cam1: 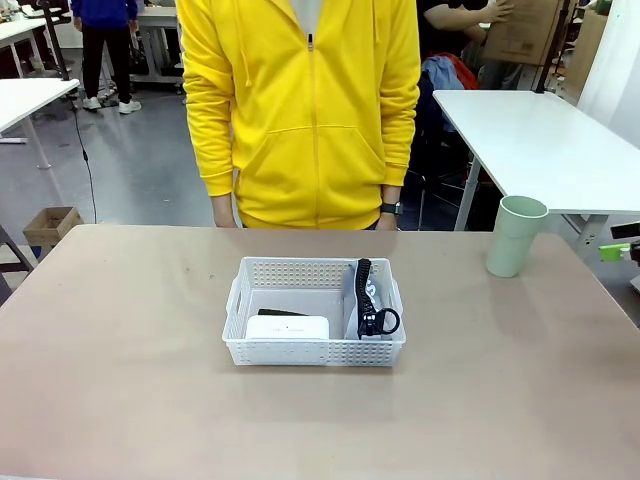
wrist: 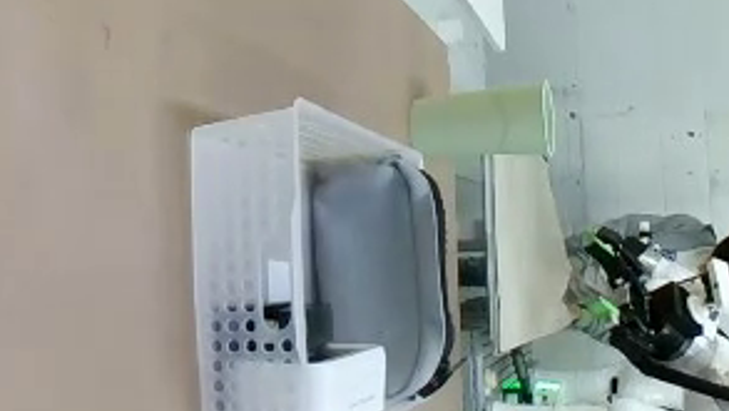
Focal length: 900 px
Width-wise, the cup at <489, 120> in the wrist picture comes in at 76 mm.
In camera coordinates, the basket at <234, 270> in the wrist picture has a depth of 521 mm.
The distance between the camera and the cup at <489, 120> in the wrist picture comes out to 989 mm.
